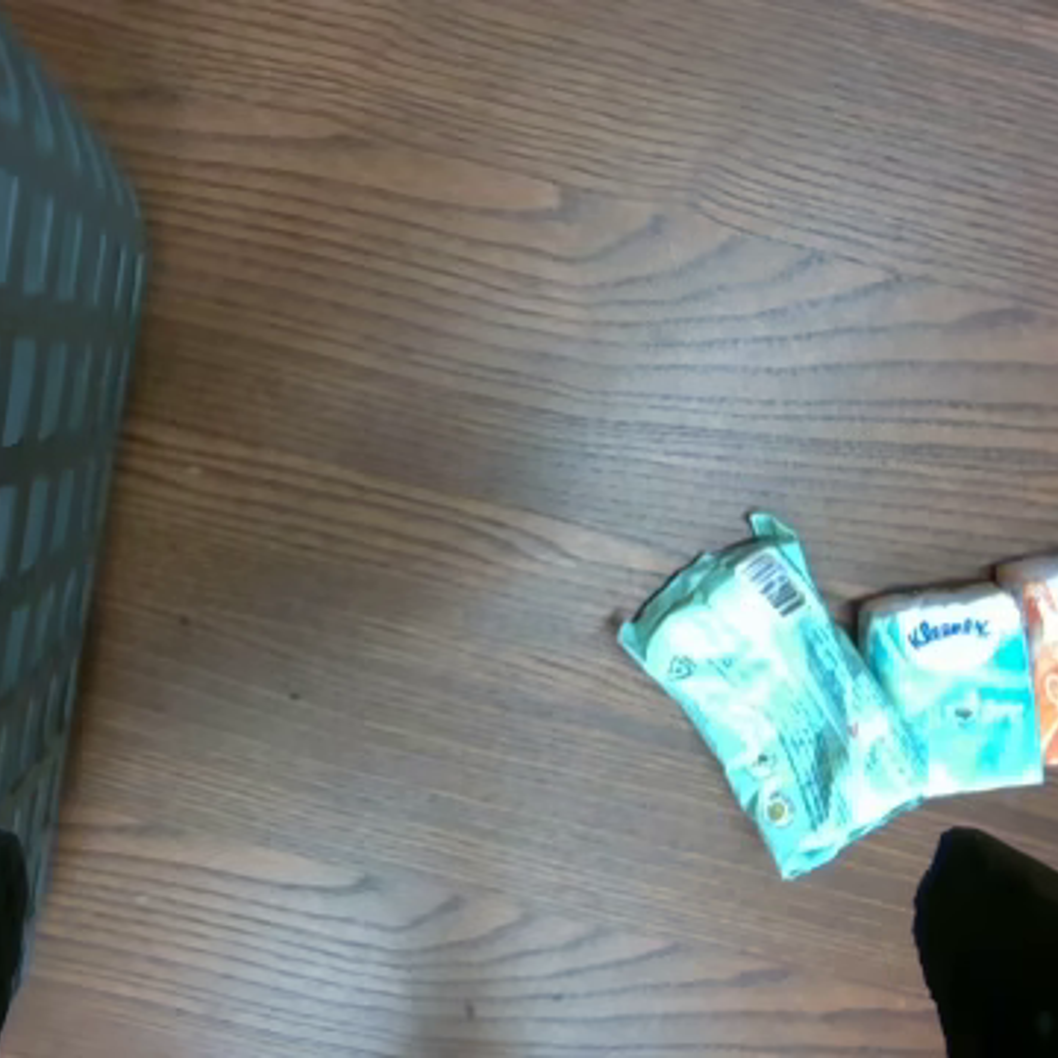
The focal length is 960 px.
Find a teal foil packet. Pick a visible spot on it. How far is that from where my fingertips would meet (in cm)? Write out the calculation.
Where the fingertips would meet: pixel (454, 871), depth ≈ 9.5 cm
Teal foil packet: pixel (736, 642), depth ≈ 35.7 cm
Forward = object depth - fingertip depth = 35.7 - 9.5 = 26.2 cm
Right of the fingertips ≈ 10.3 cm
Down from the fingertips ≈ 0.7 cm
Straight-line distance = √(forward² + right² + down²) = √(26.2² + 10.3² + 0.7²) = 28.2 cm
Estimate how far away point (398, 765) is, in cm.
39.0
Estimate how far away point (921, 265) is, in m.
0.361
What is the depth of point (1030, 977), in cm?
7.8
